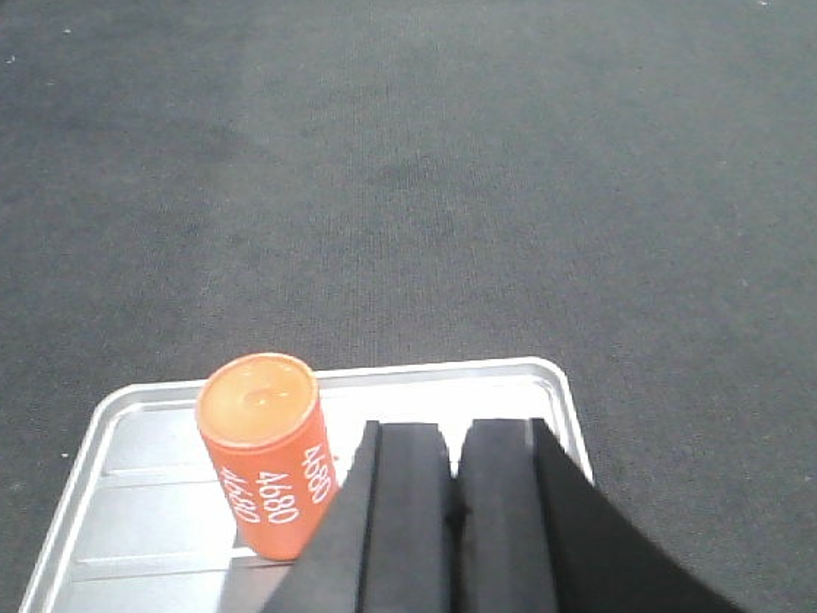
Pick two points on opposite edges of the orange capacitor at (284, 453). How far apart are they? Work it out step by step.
Actual size ≈ 4.2 cm
Edge pixels: (215, 468), (328, 445)
Size in pixels = sqrt((328 - 215)^2 + (468 - 445)^2) = 115 px
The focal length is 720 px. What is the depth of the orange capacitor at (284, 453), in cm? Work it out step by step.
Depth = focal length * actual size / size in pixels = 720 * 4.2 / 115 = 26.3 cm
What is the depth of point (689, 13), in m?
0.741
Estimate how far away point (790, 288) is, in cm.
42.8
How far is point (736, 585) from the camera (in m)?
0.293
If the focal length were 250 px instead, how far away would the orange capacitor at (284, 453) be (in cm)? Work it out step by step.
Depth = focal length * actual size / size in pixels = 250 * 4.2 / 115 = 9.1 cm
